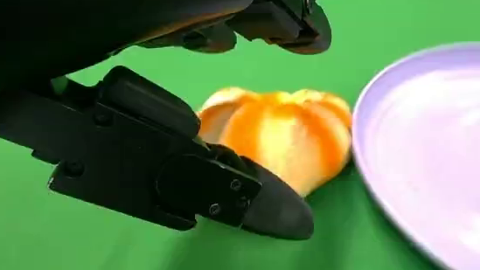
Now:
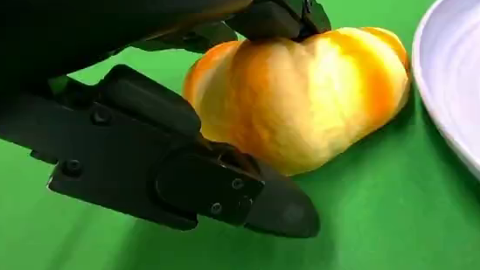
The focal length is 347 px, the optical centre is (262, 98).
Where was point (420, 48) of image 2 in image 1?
[359, 113]
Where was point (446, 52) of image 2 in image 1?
[379, 116]
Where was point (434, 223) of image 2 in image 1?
[357, 242]
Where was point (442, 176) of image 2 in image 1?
[367, 210]
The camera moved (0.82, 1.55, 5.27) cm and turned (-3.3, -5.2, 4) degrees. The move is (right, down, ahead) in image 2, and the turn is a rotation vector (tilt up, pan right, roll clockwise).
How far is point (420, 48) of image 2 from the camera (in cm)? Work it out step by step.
Match in image 1: (359, 113)
Lens distortion: small
Without the rotation = (359, 113) rotated by (3.3, 5.2, -4) degrees = (394, 85)
Parallax in y = 85 - 48 = 37 px
Pixels from centre = 85 - 98 = -13 px
Depth = (focal length · move down - pixels from centre · move ahead) / parallax = (347 · 1.55 - (-13) · 5.27) / 37 = (537.85 - (-68.51)) / 37 = 606.36 / 37 = 16.4 cm
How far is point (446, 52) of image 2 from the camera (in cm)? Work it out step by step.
Match in image 1: (379, 116)
Lens distortion: small
Without the rotation = (379, 116) rotated by (3.3, 5.2, -4) degrees = (415, 87)
Parallax in y = 87 - 52 = 35 px
Pixels from centre = 87 - 98 = -11 px
Depth = (focal length · move down - pixels from centre · move ahead) / parallax = (347 · 1.55 - (-11) · 5.27) / 35 = (537.85 - (-57.97)) / 35 = 595.82 / 35 = 17.0 cm
